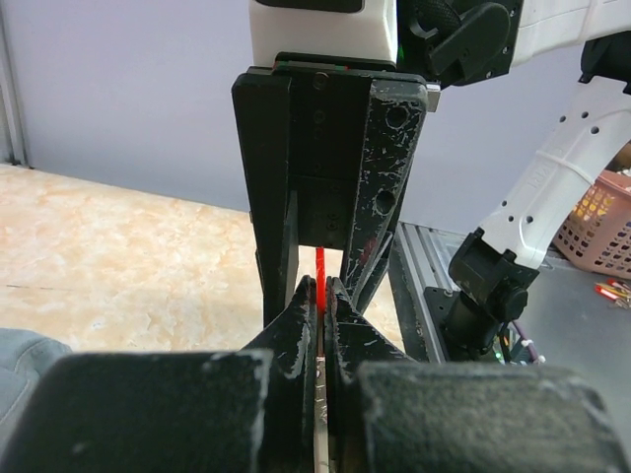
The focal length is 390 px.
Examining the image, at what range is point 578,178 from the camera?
1.239ft

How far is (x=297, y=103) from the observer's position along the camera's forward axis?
0.153m

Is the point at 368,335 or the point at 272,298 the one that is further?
the point at 272,298

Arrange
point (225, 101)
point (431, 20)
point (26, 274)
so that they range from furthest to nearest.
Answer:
point (225, 101), point (26, 274), point (431, 20)

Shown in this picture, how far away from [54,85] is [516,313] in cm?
79.5

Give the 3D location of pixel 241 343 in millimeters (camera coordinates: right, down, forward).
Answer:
(-90, 120, 434)

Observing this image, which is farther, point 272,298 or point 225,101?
point 225,101

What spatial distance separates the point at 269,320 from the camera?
16.0cm

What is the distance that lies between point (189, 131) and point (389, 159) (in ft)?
2.040

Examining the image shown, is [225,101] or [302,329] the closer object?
[302,329]

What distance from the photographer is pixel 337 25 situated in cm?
14.5

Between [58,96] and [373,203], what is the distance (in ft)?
2.411

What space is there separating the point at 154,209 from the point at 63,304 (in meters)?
0.241

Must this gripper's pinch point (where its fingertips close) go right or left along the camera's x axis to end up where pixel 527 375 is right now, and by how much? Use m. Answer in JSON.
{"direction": "right", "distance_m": 0.017}

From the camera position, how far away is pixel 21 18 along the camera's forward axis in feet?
1.978

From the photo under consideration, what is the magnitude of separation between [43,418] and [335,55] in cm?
15.2

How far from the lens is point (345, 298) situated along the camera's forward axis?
0.123 meters

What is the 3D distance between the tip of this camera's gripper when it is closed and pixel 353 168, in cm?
5.5

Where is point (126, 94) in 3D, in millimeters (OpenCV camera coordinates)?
(-334, -247, 658)

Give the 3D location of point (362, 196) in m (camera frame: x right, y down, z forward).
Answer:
(0.016, -0.016, 0.152)

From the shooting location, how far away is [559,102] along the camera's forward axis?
65.3 cm

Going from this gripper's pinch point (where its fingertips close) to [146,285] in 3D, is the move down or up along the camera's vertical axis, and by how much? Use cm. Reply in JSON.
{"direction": "down", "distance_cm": 4.1}

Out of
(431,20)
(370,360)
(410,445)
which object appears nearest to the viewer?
(410,445)

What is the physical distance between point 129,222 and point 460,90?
0.578 meters

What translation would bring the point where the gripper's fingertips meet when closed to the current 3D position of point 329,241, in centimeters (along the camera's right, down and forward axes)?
(0.4, -1.7, 5.4)

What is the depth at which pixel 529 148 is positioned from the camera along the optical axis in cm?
69.5

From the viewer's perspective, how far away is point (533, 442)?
30mm
